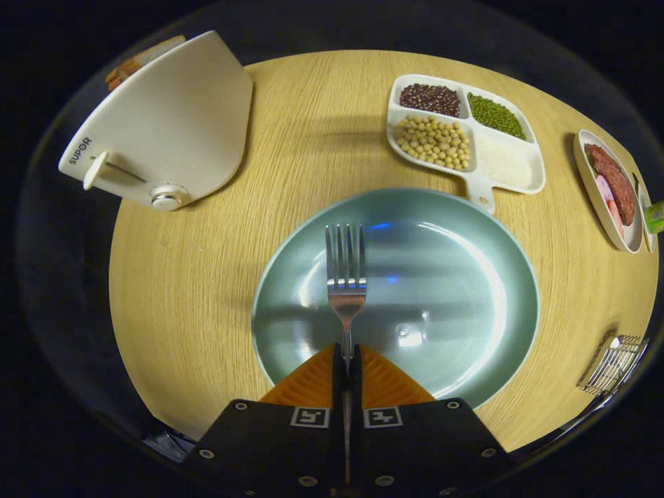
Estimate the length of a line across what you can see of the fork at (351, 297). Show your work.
True size ~ 2.3 cm
Opposite edges: (328, 299), (365, 297)
Size in the image = sqrt((365 - 328)**2 + (299 - 297)**2) = 37 px
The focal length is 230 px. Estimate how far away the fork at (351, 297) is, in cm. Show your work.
Depth = focal length * true size / size in the image = 230 * 2.3 / 37 = 14.3 cm
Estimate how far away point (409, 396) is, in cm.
7.7
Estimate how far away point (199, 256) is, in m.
0.190
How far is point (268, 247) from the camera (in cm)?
18.5
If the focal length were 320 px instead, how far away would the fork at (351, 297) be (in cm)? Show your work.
Depth = focal length * true size / size in the image = 320 * 2.3 / 37 = 19.9 cm
